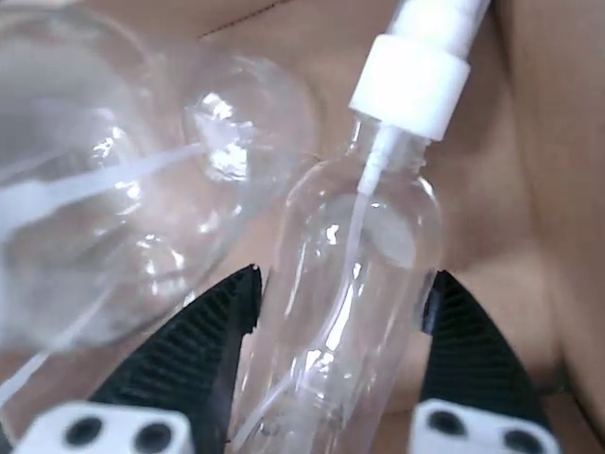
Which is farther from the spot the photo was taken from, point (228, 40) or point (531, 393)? Point (228, 40)
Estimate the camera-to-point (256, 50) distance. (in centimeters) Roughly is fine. About 13 centimeters
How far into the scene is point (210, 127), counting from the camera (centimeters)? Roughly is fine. About 14 centimeters
